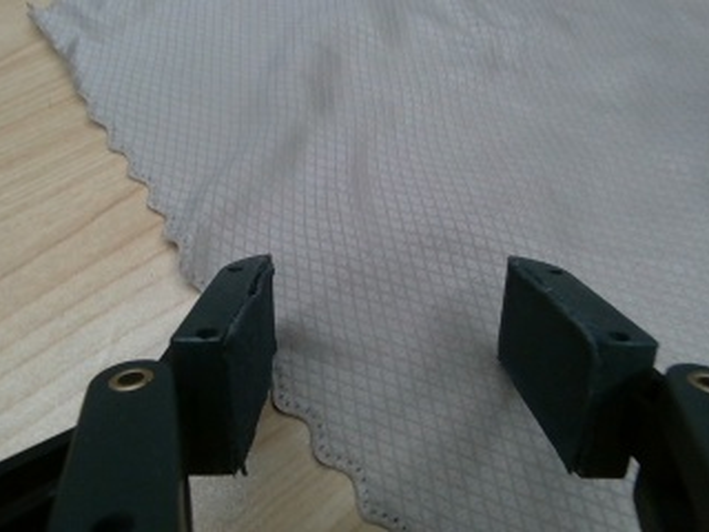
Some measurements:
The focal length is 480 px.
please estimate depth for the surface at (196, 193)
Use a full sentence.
Along the camera's viewing axis, the surface at (196, 193) is 13.2 centimetres out.
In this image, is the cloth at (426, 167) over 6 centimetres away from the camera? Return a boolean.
True
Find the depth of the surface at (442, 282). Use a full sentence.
The z-distance from the camera to the surface at (442, 282) is 12.0 centimetres.
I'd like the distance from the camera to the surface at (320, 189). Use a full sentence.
The camera sees the surface at (320, 189) at a depth of 13.4 centimetres.
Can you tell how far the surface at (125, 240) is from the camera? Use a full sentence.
Looking through the camera, the surface at (125, 240) is about 12.4 centimetres away.
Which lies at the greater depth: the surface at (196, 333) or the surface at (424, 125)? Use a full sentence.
When the surface at (196, 333) and the surface at (424, 125) are compared by camera distance, the farther is the surface at (424, 125).
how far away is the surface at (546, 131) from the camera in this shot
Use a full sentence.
The surface at (546, 131) lies at roughly 14.6 centimetres from the camera.
